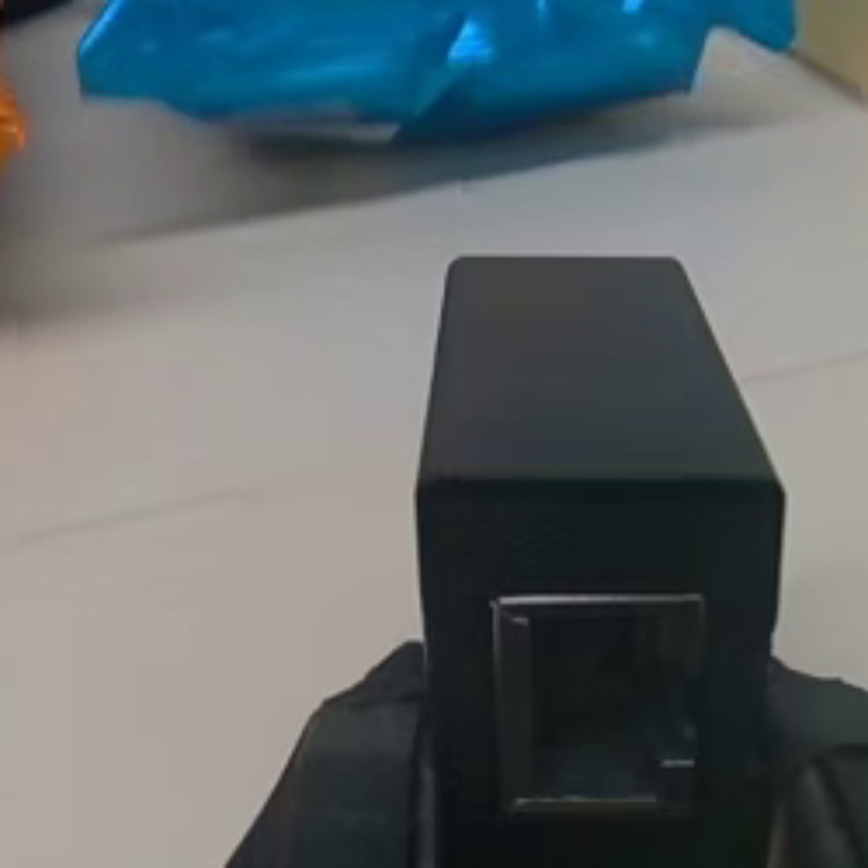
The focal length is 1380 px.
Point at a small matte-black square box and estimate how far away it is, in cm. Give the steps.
Pixel: (595, 595)
Opposite edges: (428, 741), (762, 741)
Span in the image = 762 − 428 = 334 px
Physical span ≈ 1.9 cm
Distance = focal length × physical span / span in the image = 1380 × 1.9 / 334 = 7.9 cm
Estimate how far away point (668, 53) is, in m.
0.254
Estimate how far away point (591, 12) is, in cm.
24.5
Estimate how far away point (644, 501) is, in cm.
7.5
